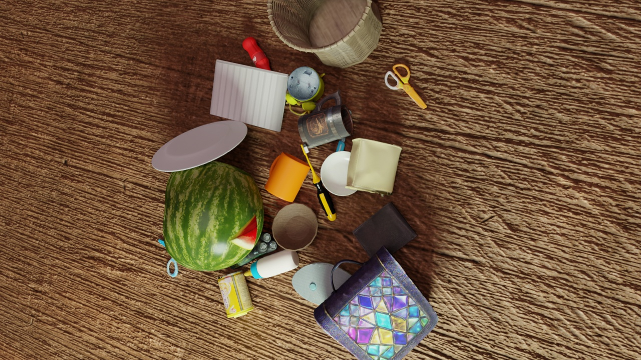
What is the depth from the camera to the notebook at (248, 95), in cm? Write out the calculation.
Edges: (212, 88), (285, 103)
Real size across the line of sight ≈ 18.9 cm
Apparent size = √((285 - 212)² + (103 - 88)²) = 75 px
Focal length ≈ 460 px
Depth = focal length × real size / apparent size = 460 × 18.9 / 75 = 115.9 cm
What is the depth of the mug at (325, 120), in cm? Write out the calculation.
Edges: (298, 133), (350, 112)
Real size across the line of sight ≈ 13.0 cm
Apparent size = √((350 - 298)² + (133 - 112)²) = 56 px
Depth = focal length × real size / apparent size = 460 × 13.0 / 56 = 106.8 cm
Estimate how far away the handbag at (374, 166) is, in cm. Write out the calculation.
Edges: (377, 141), (367, 192)
Real size across the line of sight ≈ 11.6 cm
Apparent size = √((377 - 367)² + (192 - 141)²) = 52 px
Depth = focal length × real size / apparent size = 460 × 11.6 / 52 = 102.6 cm
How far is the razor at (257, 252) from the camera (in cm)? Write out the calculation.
Edges: (267, 232), (233, 269)
Real size across the line of sight ≈ 12.3 cm
Apparent size = √((267 - 233)² + (269 - 232)²) = 50 px
Depth = focal length × real size / apparent size = 460 × 12.3 / 50 = 113.2 cm
